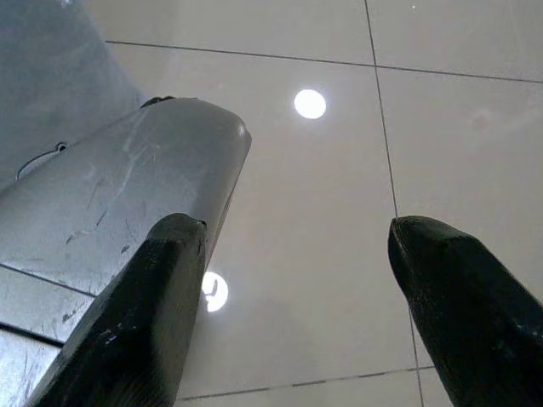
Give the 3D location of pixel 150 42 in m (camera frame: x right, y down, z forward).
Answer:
(-0.206, -0.274, 0.585)

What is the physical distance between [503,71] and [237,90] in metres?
0.65

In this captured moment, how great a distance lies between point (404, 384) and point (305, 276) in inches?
9.05

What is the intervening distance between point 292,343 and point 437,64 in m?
0.66

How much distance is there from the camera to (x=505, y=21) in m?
0.84

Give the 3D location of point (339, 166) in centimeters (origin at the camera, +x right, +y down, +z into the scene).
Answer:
(12.1, -6.6, 62.2)

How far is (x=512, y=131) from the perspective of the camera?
79.2 centimetres

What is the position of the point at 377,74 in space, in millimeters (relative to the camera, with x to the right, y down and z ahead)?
(216, -263, 705)

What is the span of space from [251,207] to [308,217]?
0.10m

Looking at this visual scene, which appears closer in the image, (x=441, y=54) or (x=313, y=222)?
(x=313, y=222)

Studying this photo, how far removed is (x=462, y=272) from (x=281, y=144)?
1.793ft

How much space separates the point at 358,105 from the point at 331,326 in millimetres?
410

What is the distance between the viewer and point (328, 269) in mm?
566

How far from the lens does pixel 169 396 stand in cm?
7.0

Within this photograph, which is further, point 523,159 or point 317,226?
point 523,159

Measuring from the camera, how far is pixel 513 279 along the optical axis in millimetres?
64

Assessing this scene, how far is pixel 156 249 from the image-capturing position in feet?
0.24

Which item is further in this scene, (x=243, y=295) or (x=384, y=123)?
(x=384, y=123)

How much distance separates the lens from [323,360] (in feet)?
1.74

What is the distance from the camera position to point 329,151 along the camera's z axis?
24.64 inches

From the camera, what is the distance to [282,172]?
589 mm
